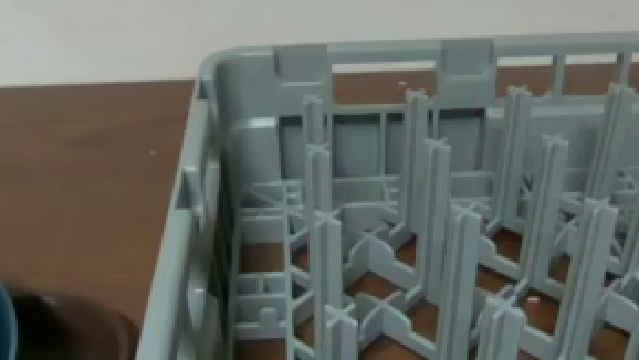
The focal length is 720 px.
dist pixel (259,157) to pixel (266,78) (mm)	49
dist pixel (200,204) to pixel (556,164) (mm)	171
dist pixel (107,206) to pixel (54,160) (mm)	80
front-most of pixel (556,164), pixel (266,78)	pixel (556,164)
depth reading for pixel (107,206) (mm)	452
